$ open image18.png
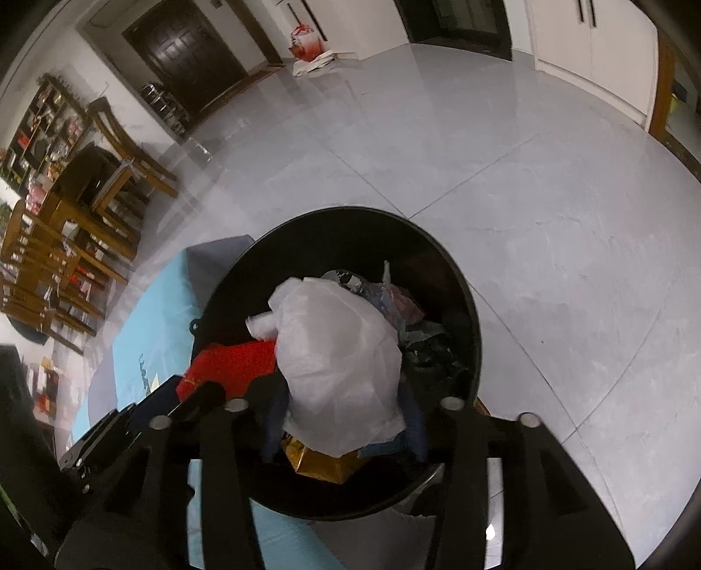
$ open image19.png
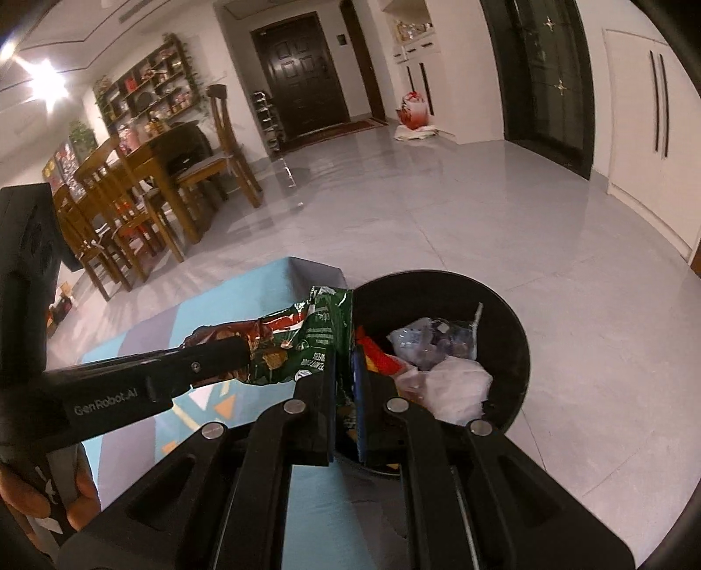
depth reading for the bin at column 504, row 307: 234 millimetres
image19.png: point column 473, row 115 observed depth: 1583 millimetres
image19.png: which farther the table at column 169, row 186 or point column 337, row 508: the table at column 169, row 186
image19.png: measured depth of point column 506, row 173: 1223 millimetres
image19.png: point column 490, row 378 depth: 216 millimetres
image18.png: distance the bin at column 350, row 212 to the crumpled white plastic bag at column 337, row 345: 130 millimetres
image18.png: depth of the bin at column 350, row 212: 205 millimetres
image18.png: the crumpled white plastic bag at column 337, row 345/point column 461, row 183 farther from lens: point column 461, row 183
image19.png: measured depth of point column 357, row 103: 3548 millimetres
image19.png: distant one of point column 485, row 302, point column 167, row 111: point column 167, row 111
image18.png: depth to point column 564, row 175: 508 millimetres
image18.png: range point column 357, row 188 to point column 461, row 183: 294 millimetres
